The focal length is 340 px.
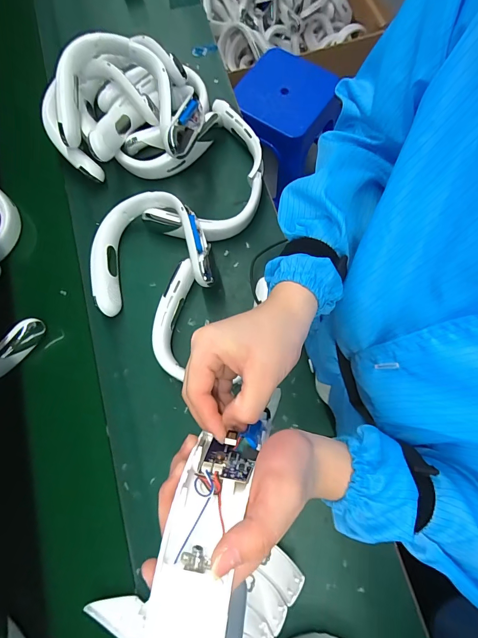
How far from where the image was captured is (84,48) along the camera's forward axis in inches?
23.99

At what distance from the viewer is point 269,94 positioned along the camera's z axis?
110.4cm

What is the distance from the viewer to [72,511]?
620 millimetres

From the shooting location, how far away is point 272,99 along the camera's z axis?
1.099m

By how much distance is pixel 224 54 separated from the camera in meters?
1.591

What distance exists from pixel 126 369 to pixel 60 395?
0.178 metres

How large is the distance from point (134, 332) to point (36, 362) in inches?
7.89

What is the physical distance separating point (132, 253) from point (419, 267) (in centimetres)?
52.8

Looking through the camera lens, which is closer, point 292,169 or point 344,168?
point 344,168

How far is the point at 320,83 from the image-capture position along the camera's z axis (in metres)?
1.096

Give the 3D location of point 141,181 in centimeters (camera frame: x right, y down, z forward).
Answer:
(-19.9, -28.0, 69.5)

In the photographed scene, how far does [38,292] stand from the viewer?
2.100ft

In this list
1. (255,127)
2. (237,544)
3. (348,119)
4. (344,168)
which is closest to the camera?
(237,544)

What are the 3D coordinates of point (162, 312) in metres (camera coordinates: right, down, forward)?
(-0.124, -0.011, 0.563)

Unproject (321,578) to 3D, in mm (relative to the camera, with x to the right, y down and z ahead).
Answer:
(122, 383, 504)

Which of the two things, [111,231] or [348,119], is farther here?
[111,231]

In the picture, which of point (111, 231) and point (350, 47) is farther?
point (350, 47)

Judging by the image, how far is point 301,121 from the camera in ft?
3.497

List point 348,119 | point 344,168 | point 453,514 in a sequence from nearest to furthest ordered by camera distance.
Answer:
1. point 453,514
2. point 344,168
3. point 348,119

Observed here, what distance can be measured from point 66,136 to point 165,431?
54.8 cm

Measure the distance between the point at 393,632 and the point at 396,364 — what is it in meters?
0.469

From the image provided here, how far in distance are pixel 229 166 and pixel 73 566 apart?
2.604 ft

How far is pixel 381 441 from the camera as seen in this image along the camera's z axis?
0.803ft
